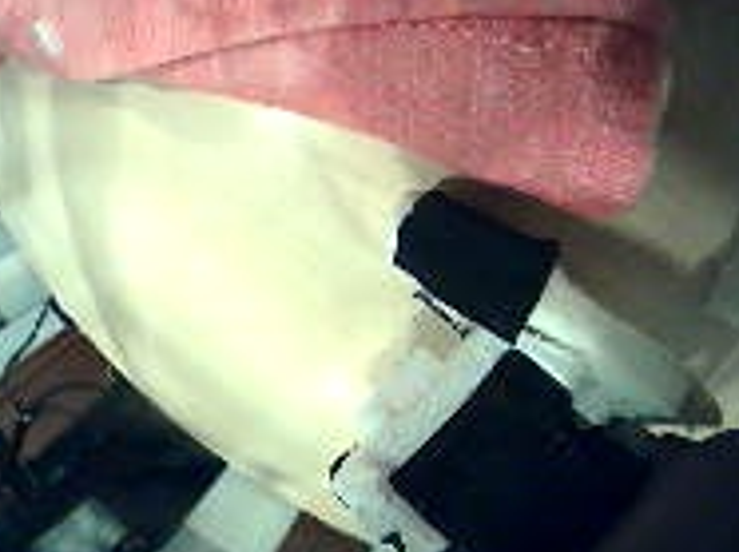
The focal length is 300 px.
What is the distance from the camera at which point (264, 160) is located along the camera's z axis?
64 millimetres

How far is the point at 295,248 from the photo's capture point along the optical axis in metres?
0.076

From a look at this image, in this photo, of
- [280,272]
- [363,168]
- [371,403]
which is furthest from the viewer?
[371,403]

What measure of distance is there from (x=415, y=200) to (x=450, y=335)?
3.6cm

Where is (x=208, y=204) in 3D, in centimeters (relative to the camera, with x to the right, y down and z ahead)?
(-4.6, -2.0, 7.7)

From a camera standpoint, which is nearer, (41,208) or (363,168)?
(363,168)

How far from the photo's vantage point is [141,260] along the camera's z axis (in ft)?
0.353

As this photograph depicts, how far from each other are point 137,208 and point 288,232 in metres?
0.070

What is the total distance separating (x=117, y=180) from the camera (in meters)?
0.086

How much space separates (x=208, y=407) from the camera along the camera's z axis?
0.570 feet

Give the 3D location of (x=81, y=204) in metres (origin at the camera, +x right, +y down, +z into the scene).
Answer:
(-0.146, -0.032, 0.106)

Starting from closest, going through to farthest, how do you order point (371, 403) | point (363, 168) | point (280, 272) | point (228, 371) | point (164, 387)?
1. point (363, 168)
2. point (280, 272)
3. point (371, 403)
4. point (228, 371)
5. point (164, 387)

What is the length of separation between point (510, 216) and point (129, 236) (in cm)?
13.8

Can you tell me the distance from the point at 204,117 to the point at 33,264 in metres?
0.421

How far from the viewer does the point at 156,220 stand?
0.089m

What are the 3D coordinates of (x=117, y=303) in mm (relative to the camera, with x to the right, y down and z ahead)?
(-156, 24, 148)

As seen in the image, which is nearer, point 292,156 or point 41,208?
point 292,156

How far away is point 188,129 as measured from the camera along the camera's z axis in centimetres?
6.4

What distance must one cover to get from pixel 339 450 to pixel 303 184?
0.421 feet

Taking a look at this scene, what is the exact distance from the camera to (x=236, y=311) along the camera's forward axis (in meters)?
0.101

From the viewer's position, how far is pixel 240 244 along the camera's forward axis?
0.267ft

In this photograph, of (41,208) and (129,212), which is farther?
(41,208)

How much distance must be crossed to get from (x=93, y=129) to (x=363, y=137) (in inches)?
4.33
